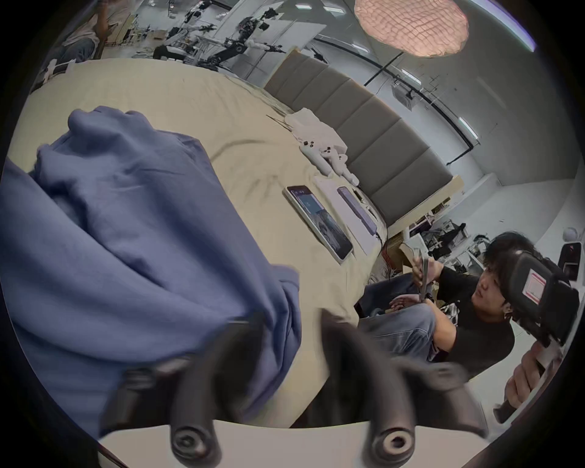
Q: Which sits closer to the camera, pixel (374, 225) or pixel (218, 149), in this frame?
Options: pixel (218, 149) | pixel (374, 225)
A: pixel (218, 149)
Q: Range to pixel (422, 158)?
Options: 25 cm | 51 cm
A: 51 cm
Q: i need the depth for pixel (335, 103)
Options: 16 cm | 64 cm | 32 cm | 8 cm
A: 64 cm
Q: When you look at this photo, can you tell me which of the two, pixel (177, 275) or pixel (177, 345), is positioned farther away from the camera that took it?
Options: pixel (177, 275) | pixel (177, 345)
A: pixel (177, 275)
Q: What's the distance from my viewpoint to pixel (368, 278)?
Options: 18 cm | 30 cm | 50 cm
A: 30 cm
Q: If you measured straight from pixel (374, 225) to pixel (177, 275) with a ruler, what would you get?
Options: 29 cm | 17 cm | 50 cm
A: 50 cm
